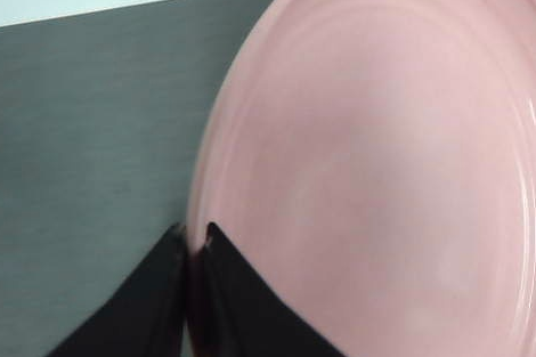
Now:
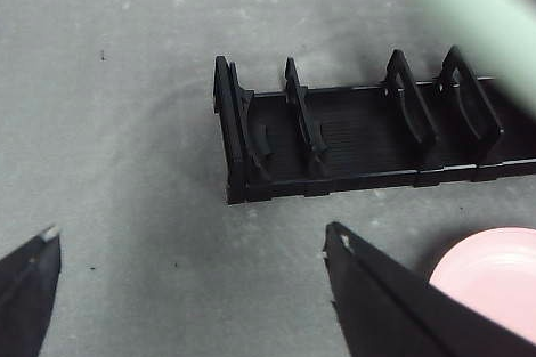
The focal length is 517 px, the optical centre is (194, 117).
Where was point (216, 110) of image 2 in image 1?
hidden
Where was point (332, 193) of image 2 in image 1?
hidden
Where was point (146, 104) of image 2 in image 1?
hidden
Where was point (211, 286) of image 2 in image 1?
out of view
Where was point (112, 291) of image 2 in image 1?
out of view
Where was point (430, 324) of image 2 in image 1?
on the gripper
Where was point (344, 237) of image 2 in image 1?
on the gripper
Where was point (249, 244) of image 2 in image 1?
out of view
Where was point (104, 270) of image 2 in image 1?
out of view
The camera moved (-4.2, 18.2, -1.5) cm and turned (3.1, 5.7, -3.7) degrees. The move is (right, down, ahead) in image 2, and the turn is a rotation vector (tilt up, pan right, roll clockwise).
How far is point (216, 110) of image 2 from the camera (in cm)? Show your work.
In image 1: hidden, so can't triangulate
Depth ~ 54.6 cm
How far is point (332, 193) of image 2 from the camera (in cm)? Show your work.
In image 1: hidden, so can't triangulate
Depth ~ 49.5 cm
